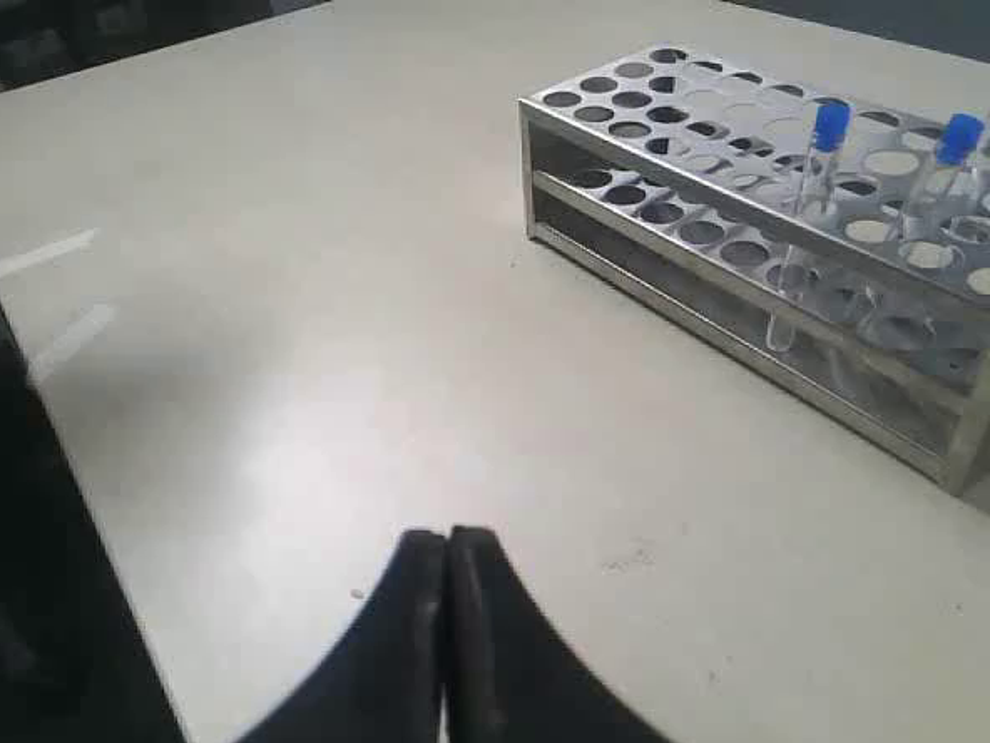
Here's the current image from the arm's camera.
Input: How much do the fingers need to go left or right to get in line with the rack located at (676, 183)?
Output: 10.6 centimetres right
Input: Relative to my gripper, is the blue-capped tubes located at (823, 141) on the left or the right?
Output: Right
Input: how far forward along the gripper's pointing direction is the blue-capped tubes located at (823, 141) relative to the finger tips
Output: 23.4 centimetres
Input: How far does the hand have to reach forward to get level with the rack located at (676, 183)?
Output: 28.1 centimetres
